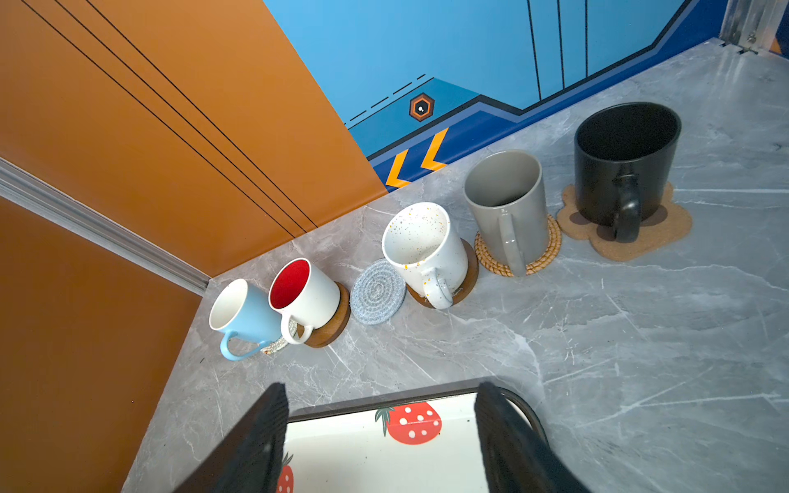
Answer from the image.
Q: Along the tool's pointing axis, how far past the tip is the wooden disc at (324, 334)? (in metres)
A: 0.272 metres
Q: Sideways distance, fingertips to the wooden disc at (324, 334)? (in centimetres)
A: left 9.3 centimetres
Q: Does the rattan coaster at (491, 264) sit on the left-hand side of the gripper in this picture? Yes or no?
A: no
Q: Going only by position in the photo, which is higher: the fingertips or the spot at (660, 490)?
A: the fingertips
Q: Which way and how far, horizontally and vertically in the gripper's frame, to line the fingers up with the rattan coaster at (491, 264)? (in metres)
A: right 0.148 metres, down 0.110 metres
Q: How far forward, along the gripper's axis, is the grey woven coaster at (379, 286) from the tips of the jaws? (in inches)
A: 12.1 inches
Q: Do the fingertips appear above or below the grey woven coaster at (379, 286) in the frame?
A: below
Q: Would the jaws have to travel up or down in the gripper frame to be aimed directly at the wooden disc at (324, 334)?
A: down
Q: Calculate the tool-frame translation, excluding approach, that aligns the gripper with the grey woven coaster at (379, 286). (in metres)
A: left 0.005 metres, down 0.180 metres
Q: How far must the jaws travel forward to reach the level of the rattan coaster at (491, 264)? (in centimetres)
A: 25.7 centimetres
